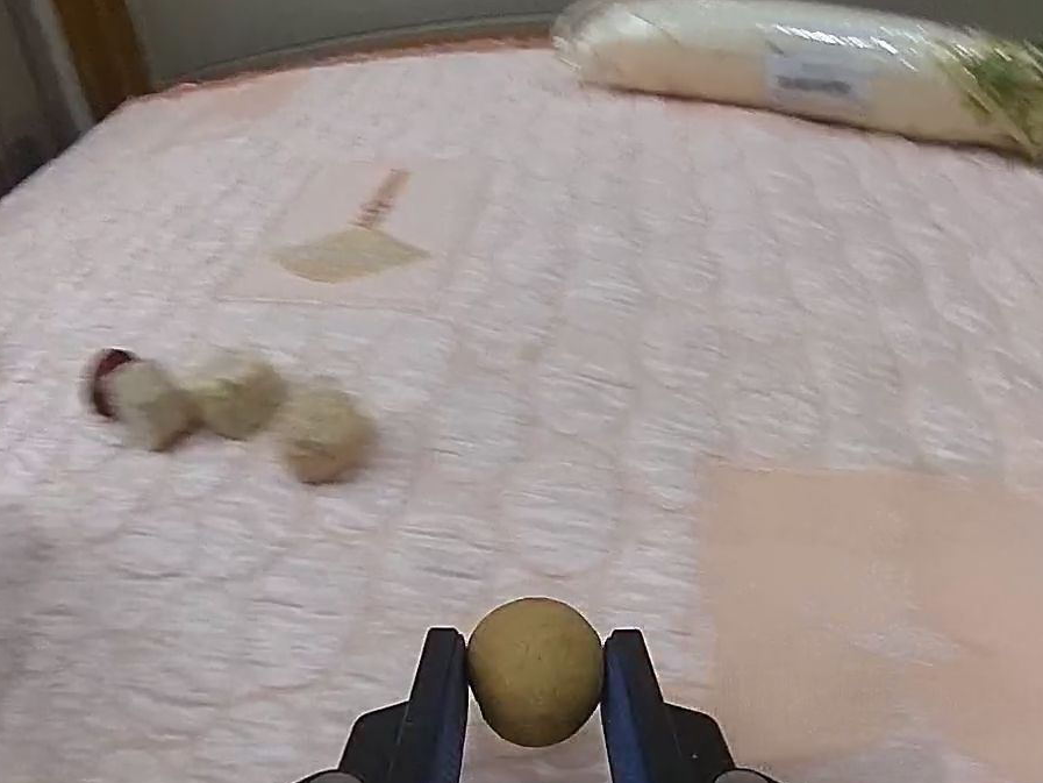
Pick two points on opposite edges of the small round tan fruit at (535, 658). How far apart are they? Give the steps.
Physical size ≈ 2.5 cm
Edges: (535, 597), (535, 748)
Apparent size = 748 − 597 = 151 px
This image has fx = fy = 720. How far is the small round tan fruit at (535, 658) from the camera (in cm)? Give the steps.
Depth = focal length × physical size / apparent size = 720 × 2.5 / 151 = 11.9 cm
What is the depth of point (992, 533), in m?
0.159
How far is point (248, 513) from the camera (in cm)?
19.5
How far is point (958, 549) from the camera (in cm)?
15.7
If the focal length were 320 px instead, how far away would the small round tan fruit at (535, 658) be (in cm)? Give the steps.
Depth = focal length × physical size / apparent size = 320 × 2.5 / 151 = 5.3 cm
